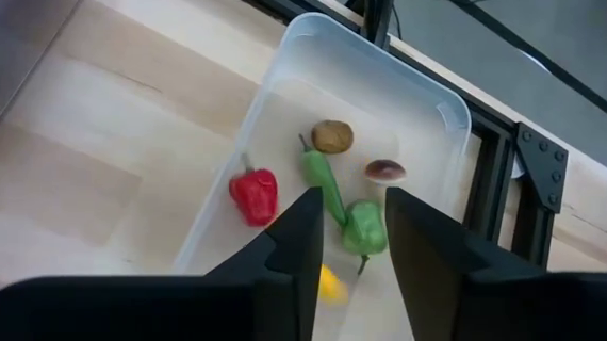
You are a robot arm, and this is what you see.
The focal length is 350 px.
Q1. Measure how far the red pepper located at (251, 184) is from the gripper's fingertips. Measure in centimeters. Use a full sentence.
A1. The red pepper located at (251, 184) sits 11.2 centimeters from the gripper's fingertips.

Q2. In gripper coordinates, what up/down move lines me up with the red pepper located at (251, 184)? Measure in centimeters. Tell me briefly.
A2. Shift 3.8 centimeters down.

